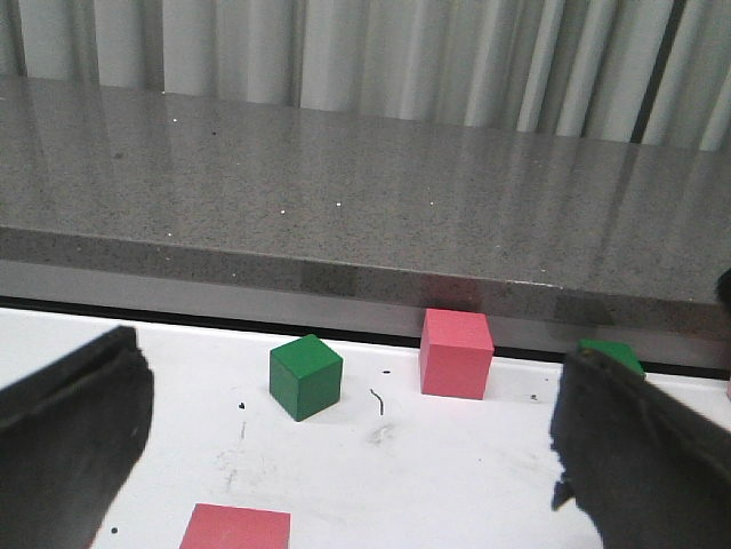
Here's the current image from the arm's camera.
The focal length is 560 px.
Q: Next: pixel (104,412) or pixel (384,126), which is closer to the camera?
A: It's pixel (104,412).
Q: Tell me the distance from the camera to pixel (457,240).
A: About 63.5 cm.
Q: Any idea how far pixel (157,79) is from pixel (104,412)?
A: 121.0 cm or so.
Q: Which is further into the scene, pixel (528,212) or pixel (527,141)?
A: Probably pixel (527,141).
Q: Depth to pixel (157,79), please.
A: Maybe 116.3 cm.
